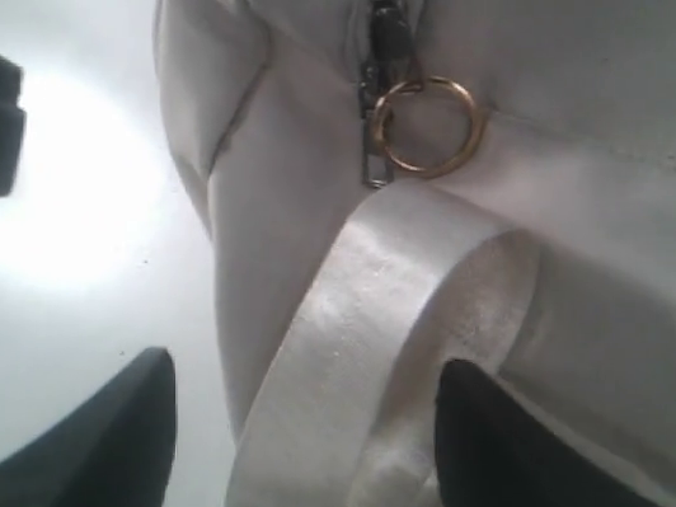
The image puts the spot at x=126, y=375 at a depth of 3.9 inches.
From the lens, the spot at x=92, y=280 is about 15.0 inches away.
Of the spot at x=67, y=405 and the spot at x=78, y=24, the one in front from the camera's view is the spot at x=67, y=405.
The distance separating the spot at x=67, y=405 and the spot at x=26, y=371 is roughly 2.1 inches.
